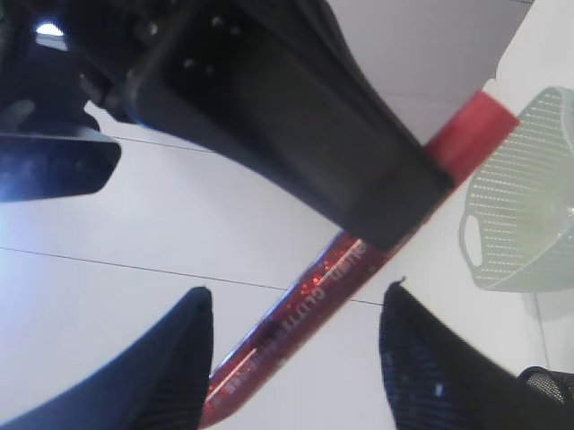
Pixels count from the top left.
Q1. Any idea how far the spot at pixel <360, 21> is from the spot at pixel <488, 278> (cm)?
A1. It comes to 97.7 centimeters.

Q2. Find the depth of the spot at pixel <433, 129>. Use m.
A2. 1.397 meters, roughly.

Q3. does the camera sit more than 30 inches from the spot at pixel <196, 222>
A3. Yep.

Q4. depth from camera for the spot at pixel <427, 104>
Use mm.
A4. Roughly 1447 millimeters from the viewpoint.

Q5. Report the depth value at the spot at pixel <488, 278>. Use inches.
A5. Estimated at 19.8 inches.

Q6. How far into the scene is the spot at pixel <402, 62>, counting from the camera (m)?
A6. Its depth is about 1.365 meters.

